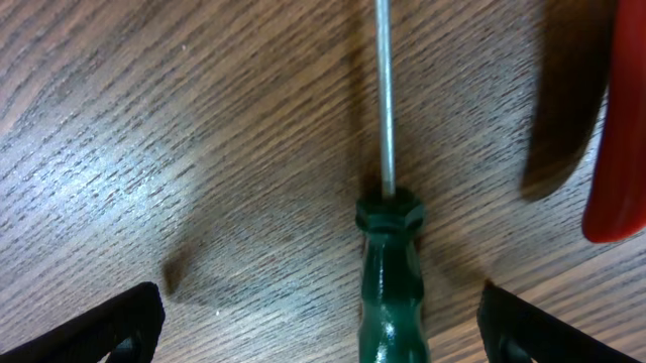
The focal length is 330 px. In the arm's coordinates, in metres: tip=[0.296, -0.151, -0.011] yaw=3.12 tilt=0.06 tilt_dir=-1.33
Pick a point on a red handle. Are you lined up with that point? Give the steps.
Red handle: at (616, 211)
Where the gripper would land: (319, 293)
Gap right in the image ≈ 0.062 m
Gap up in the image ≈ 0.036 m
Image right, in the arm's axes = (cos(yaw), sin(yaw)) = (cos(3.12), sin(3.12)) = (-1.000, 0.022)
Image up, in the arm's axes = (-sin(yaw), cos(yaw)) = (-0.022, -1.000)
Move = gap right * image right + gap up * image up = 0.062 * (-1.000, 0.022) + 0.036 * (-0.022, -1.000) = (-0.063, -0.035) m
Target = tip + move = (0.296, -0.151) + (-0.063, -0.035) = (0.233, -0.186) m
Distance to move = sqrt((-0.063)^2 + (-0.035)^2) = 0.072 m
Lined up (within 0.02 m)? 0.072 >= 0.02, so no
